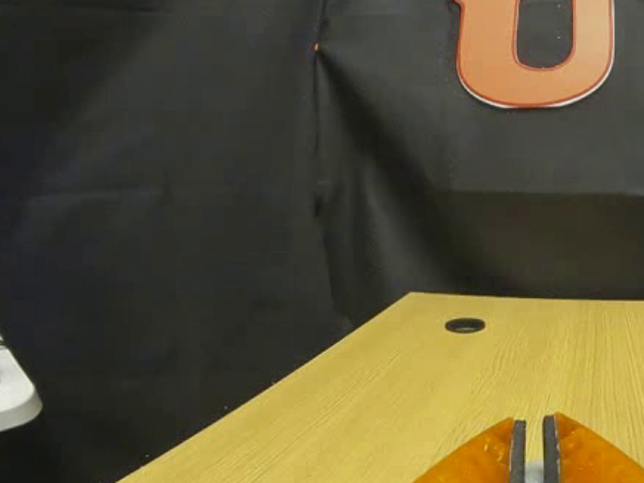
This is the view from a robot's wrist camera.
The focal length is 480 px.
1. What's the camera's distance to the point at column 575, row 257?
64.6 cm.
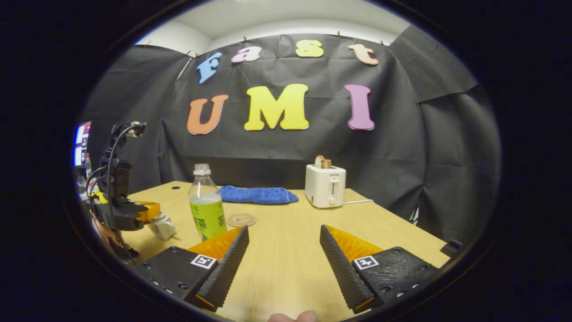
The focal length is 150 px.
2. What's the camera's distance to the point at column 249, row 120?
76.7 cm.
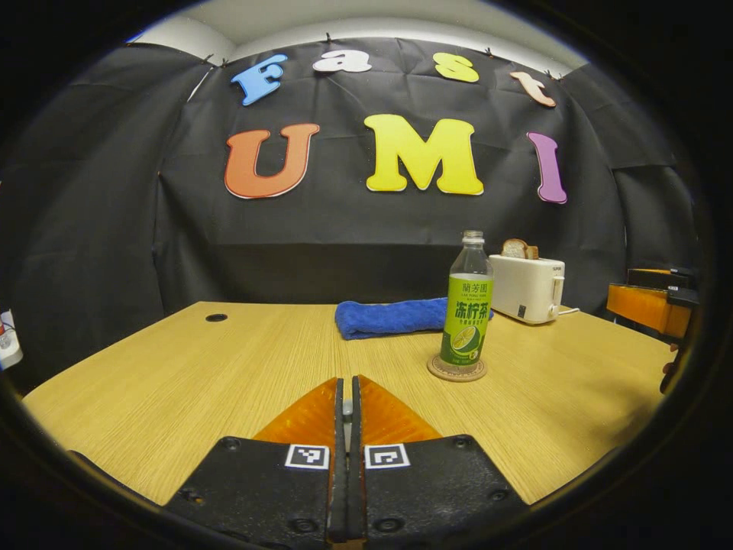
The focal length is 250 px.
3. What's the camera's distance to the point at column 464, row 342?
28.0 cm.
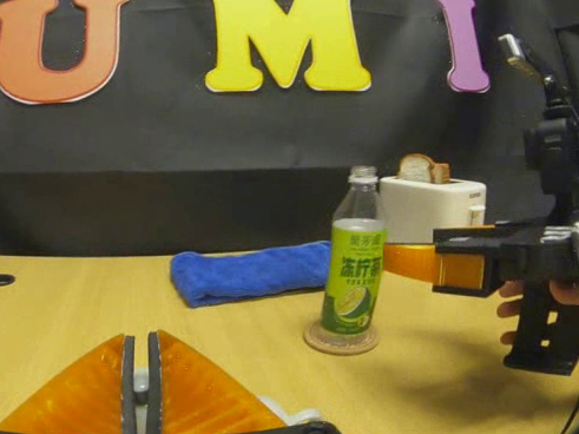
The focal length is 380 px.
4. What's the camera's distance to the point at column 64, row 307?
42.1 cm.
